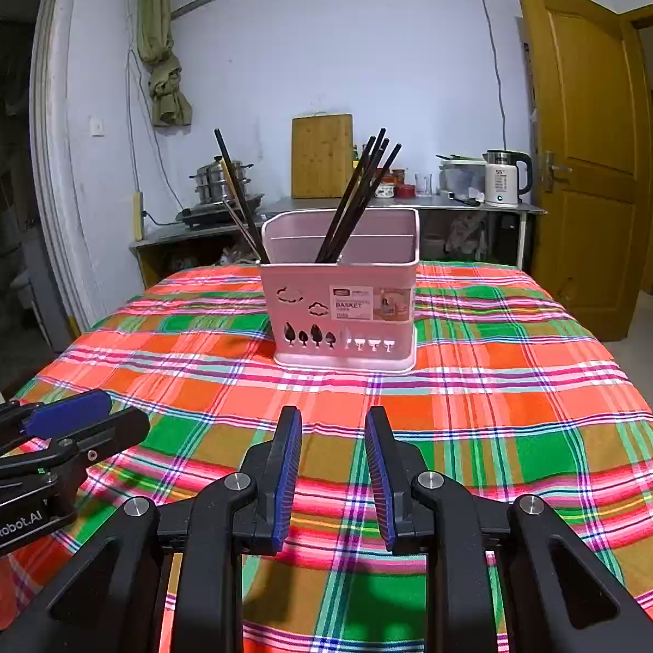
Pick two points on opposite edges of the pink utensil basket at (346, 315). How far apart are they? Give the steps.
Actual size: about 13.7 cm
Edges: (262, 285), (414, 290)
Apparent size = sqrt((414 - 262)^2 + (290 - 285)^2) = 152 px
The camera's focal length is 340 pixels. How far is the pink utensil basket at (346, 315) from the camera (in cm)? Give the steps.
Depth = focal length * actual size / apparent size = 340 * 13.7 / 152 = 30.6 cm
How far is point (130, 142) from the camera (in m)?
1.19
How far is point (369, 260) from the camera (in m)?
0.31
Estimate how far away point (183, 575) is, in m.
0.05
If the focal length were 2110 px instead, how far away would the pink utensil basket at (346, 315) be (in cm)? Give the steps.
Depth = focal length * actual size / apparent size = 2110 * 13.7 / 152 = 190.2 cm
